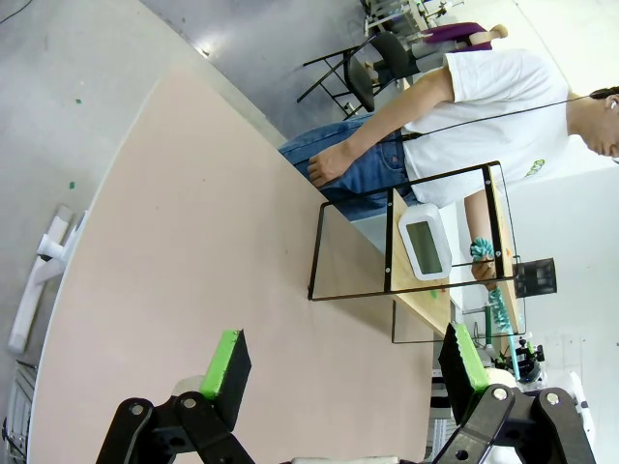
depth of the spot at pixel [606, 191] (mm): 2088
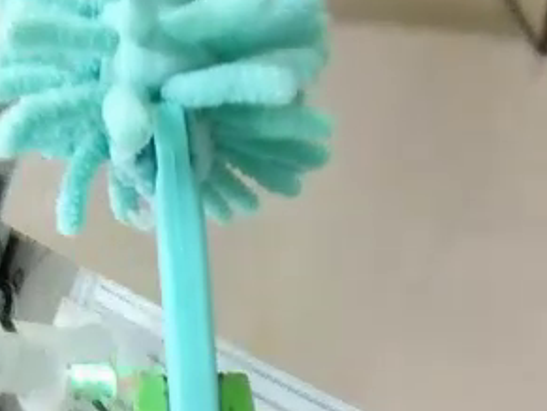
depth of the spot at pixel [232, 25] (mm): 132
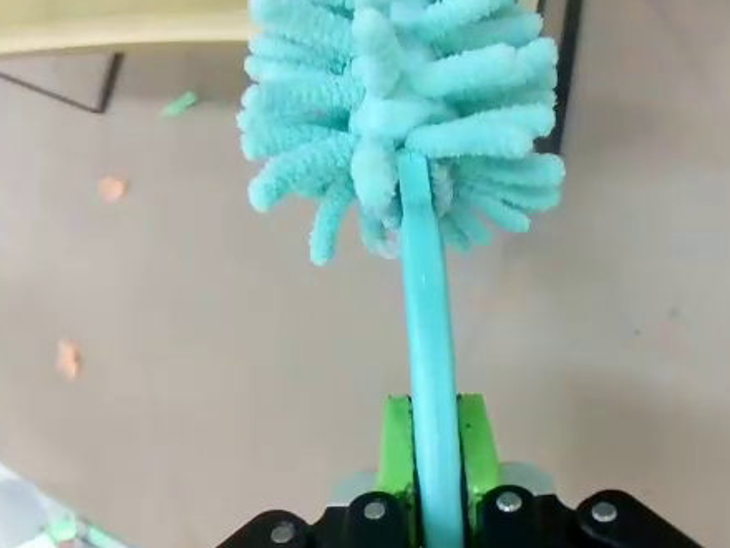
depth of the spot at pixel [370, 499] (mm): 106
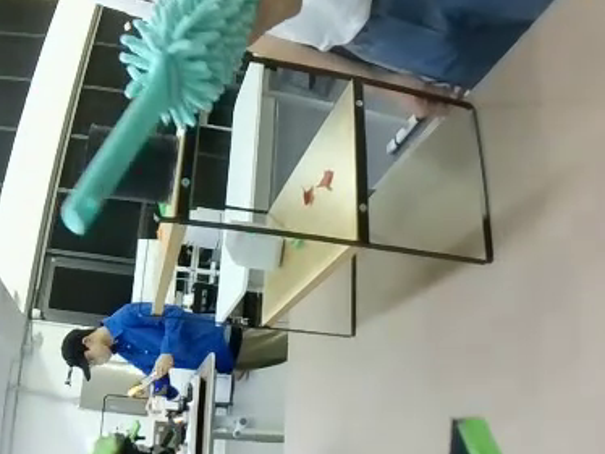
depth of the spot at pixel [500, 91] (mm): 635
